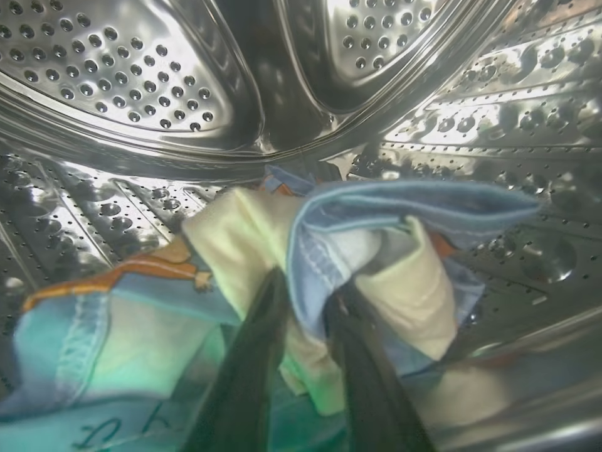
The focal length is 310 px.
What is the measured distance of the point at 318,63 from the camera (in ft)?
0.919

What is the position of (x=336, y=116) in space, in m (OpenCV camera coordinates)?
(0.035, -0.109, 0.311)

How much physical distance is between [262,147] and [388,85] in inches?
5.40

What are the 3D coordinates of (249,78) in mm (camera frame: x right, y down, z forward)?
(-46, -132, 284)

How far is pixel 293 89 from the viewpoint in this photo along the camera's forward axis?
0.956 ft

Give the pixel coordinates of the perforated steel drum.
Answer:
(103, 69)

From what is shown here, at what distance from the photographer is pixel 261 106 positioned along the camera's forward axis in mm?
301

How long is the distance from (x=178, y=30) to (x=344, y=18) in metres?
0.136

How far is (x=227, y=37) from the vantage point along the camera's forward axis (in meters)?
0.258

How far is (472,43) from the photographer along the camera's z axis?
0.827 feet

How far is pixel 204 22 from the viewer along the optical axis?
0.818 feet

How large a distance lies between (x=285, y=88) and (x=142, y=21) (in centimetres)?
12.3

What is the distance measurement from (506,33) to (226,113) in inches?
9.78

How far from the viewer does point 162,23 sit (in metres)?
0.250

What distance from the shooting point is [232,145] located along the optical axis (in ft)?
1.069
